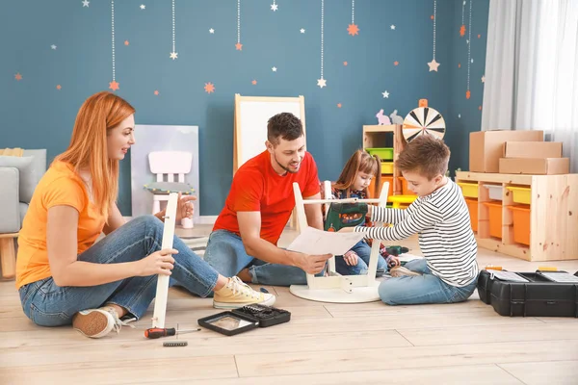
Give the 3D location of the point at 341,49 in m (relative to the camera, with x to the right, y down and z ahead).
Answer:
(0.43, -1.18, 4.61)

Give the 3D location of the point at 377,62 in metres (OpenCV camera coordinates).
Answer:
(0.74, -1.09, 4.65)

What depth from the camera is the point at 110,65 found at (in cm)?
432

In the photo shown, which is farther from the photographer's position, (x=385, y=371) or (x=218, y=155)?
(x=218, y=155)

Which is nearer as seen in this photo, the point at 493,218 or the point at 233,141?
the point at 493,218

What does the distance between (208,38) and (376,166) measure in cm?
246

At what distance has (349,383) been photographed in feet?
4.19

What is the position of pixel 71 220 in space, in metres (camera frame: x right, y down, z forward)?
(-0.57, 0.08, 1.47)

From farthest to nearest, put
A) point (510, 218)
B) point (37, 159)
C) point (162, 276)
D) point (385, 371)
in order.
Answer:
point (37, 159)
point (510, 218)
point (162, 276)
point (385, 371)

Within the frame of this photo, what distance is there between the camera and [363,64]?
464 cm

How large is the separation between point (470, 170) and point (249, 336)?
2361 millimetres

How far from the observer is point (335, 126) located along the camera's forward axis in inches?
183

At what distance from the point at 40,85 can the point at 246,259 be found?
2842 millimetres

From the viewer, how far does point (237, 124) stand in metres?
4.28

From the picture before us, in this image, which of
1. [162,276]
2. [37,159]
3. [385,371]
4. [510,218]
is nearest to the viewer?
[385,371]

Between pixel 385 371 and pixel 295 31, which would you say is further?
pixel 295 31

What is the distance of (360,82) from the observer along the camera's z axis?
15.3 ft

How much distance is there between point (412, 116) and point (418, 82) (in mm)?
670

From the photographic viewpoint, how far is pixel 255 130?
14.1 ft

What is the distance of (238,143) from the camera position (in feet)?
14.0

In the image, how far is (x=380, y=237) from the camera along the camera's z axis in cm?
203

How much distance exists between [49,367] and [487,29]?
3673 millimetres

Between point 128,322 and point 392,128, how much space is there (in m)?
2.97
